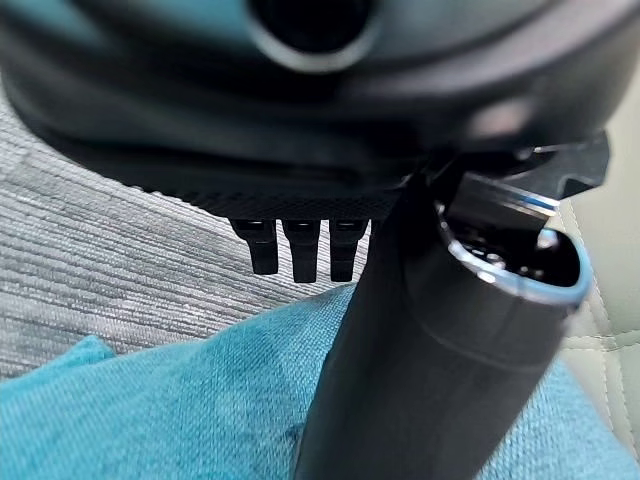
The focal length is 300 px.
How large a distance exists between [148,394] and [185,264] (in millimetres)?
169

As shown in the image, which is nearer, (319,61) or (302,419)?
(319,61)

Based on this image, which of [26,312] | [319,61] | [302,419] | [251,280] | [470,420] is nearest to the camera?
[319,61]

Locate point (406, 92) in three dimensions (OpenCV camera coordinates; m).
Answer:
(0.012, -0.026, 0.050)

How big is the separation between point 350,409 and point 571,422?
0.224 ft

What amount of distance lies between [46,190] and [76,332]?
10.7 centimetres

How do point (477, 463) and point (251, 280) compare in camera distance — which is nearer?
point (477, 463)

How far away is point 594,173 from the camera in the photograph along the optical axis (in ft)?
0.216

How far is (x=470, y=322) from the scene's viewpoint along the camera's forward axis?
6.2 cm

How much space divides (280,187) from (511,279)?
0.052m

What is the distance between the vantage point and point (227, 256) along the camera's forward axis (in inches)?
10.79

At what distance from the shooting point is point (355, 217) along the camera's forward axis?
92 millimetres

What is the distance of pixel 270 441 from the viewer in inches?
3.63

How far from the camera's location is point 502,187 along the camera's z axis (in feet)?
0.203

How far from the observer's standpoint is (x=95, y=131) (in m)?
0.058

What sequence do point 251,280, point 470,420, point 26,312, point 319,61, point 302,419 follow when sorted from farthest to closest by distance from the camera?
point 251,280 → point 26,312 → point 302,419 → point 470,420 → point 319,61

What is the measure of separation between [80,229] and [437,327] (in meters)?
0.266

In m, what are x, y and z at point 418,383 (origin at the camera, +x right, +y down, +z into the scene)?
(0.019, 0.030, 0.070)

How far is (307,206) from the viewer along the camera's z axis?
8.7 centimetres

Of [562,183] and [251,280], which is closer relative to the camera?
[562,183]

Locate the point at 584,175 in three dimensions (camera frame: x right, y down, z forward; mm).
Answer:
(54, -16, 65)

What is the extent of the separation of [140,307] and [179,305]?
0.026 metres

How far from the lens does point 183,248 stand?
0.258m
